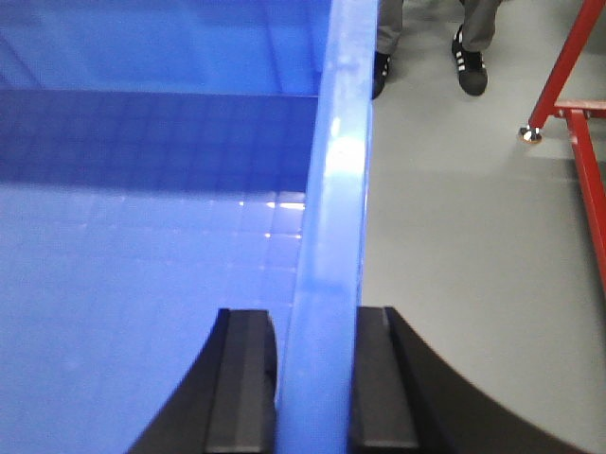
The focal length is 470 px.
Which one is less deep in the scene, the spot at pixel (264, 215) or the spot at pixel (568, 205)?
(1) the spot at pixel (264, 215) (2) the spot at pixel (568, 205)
1
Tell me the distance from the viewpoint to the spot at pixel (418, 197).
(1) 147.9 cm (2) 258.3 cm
1
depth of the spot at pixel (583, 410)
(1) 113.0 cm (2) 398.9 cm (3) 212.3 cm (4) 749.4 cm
1
